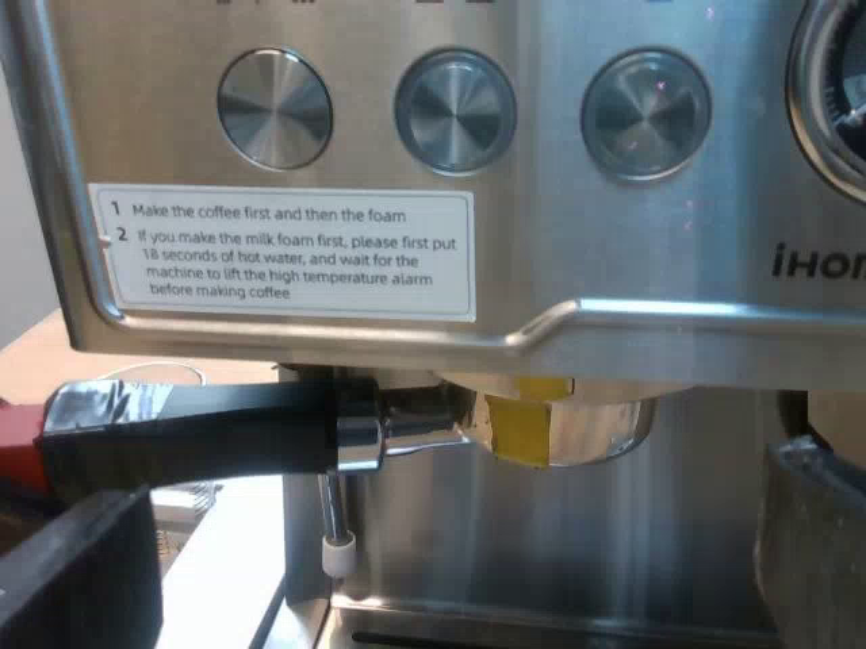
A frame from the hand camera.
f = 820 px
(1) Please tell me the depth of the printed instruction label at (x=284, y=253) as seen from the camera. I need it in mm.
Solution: 154 millimetres
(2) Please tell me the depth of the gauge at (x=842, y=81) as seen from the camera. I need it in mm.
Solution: 127 millimetres
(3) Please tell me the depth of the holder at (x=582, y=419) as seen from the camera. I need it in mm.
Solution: 207 millimetres
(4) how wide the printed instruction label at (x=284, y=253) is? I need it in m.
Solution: 0.025 metres
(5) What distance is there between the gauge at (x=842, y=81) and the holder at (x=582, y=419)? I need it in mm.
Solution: 103 millimetres
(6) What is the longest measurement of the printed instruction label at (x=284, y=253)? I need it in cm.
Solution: 7.0 centimetres
